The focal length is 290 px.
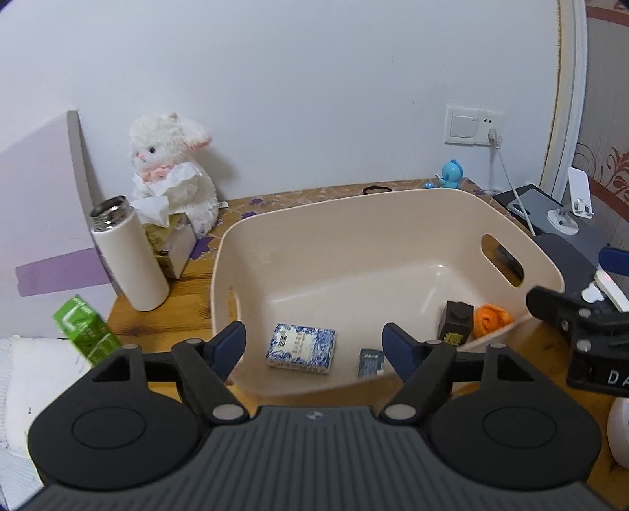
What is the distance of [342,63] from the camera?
0.467 meters

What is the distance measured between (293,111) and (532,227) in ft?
1.917

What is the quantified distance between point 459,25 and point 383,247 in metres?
0.528

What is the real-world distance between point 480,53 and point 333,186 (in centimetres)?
47.8

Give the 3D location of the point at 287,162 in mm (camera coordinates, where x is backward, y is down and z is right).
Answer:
(-579, -191, -57)

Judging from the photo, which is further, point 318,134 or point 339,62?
point 318,134

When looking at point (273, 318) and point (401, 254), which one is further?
point (401, 254)

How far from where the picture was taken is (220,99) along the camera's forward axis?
475mm

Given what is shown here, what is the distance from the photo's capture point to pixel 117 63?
375 mm

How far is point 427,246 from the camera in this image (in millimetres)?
376

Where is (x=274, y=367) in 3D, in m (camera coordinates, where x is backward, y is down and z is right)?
(-0.285, 0.115, -0.042)

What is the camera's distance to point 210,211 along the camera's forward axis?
1.660 ft

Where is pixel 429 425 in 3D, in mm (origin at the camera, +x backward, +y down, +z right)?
(-54, 38, 25)

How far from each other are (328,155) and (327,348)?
426 millimetres

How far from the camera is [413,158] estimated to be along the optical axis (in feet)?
2.007

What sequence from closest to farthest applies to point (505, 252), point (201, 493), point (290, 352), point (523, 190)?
point (201, 493) → point (290, 352) → point (505, 252) → point (523, 190)

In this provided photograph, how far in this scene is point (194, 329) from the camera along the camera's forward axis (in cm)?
33.8

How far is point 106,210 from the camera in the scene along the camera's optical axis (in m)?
0.285

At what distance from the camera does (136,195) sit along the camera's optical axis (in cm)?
43.1

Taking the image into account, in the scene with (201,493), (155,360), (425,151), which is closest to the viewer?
(201,493)

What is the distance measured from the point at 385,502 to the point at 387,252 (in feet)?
1.141

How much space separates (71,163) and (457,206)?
0.681 meters

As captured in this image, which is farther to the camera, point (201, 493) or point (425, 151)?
point (425, 151)
